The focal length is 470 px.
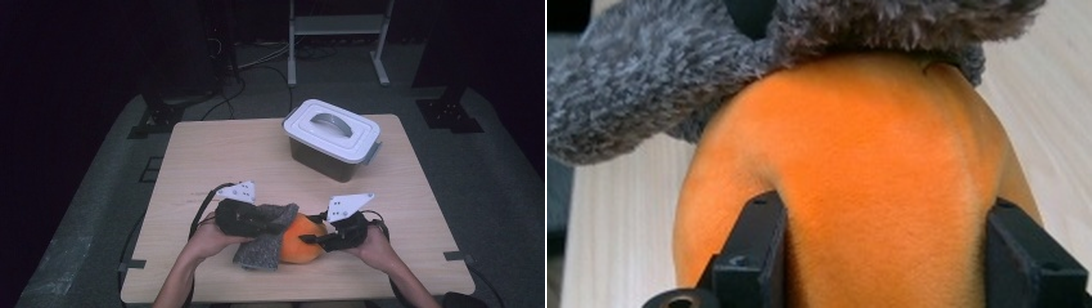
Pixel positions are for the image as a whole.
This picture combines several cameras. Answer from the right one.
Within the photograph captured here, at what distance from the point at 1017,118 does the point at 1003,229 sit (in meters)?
0.238

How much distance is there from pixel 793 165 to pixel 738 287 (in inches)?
1.07

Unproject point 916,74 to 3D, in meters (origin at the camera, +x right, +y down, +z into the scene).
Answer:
(0.019, -0.015, 0.093)

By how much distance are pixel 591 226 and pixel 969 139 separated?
0.681 feet

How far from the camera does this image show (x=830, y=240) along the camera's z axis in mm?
81

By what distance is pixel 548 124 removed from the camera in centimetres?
12.7

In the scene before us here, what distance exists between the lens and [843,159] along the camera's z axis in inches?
3.36

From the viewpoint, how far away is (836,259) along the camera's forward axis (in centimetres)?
8.0

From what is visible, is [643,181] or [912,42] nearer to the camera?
[912,42]

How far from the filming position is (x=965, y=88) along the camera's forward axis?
0.100 metres

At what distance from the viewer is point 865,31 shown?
0.330 feet

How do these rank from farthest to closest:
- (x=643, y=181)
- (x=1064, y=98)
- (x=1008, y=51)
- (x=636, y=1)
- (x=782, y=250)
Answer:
(x=1008, y=51) > (x=1064, y=98) > (x=643, y=181) > (x=636, y=1) > (x=782, y=250)

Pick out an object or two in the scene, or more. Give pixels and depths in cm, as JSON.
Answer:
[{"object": "orange plush ball", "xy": [860, 191], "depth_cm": 8.3}]

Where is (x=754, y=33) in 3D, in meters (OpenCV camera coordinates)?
(-0.015, -0.028, 0.112)

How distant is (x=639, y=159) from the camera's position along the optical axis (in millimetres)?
268

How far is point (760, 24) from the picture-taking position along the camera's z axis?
110 millimetres

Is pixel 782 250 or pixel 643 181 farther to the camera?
pixel 643 181
